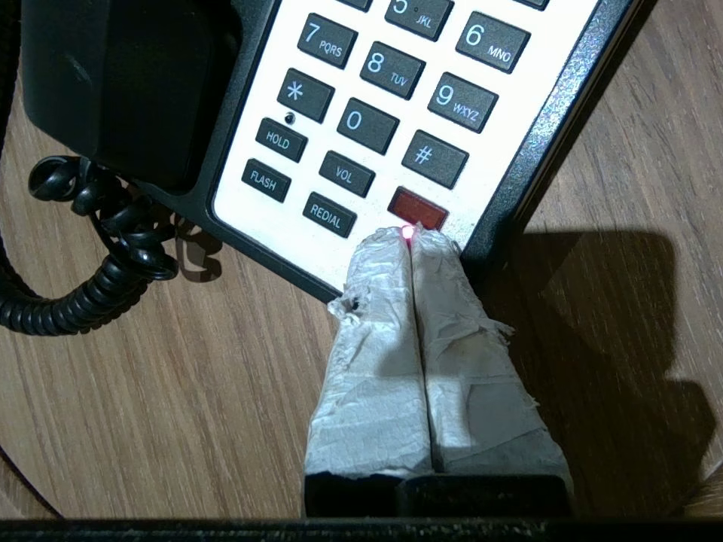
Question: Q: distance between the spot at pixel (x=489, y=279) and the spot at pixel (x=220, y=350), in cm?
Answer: 11.2 centimeters

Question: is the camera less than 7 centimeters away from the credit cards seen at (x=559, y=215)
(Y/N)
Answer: I don't see the credit cards anywhere in the frame.

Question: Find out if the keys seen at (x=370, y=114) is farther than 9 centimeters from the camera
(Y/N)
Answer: Y

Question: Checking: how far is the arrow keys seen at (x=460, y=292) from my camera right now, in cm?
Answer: This photo doesn't show any arrow keys.

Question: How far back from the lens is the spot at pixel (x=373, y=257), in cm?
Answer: 10.5 centimeters

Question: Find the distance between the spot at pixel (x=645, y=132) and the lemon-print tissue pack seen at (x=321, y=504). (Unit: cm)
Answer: I can't see the lemon-print tissue pack here.

